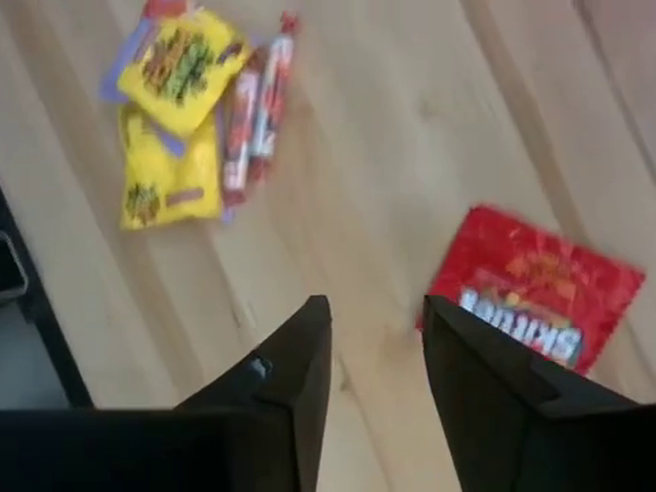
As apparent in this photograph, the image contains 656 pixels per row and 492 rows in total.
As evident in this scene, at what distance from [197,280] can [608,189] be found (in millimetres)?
228

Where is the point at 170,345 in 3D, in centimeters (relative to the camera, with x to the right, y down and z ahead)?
(-10.1, 6.3, 28.8)

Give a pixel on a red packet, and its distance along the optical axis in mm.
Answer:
(535, 290), 208 mm

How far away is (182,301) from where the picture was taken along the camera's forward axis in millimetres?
281

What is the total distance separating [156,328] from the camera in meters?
0.290

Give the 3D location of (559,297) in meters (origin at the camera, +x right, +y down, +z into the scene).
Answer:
(0.110, 0.024, 0.205)

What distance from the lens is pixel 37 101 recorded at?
0.298 metres

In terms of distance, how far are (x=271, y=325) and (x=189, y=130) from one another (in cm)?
11.8

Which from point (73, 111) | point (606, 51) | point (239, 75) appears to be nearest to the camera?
point (606, 51)

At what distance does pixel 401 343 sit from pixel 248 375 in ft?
0.597

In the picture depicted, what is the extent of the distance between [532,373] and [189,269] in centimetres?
23.9

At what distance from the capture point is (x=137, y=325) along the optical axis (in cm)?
29.5

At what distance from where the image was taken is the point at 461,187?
8.60 inches

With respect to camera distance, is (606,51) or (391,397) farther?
(391,397)

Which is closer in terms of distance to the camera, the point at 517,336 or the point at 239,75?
the point at 517,336

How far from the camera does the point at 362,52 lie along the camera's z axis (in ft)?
0.741

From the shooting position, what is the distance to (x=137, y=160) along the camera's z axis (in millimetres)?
257

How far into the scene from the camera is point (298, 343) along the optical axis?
0.079 meters
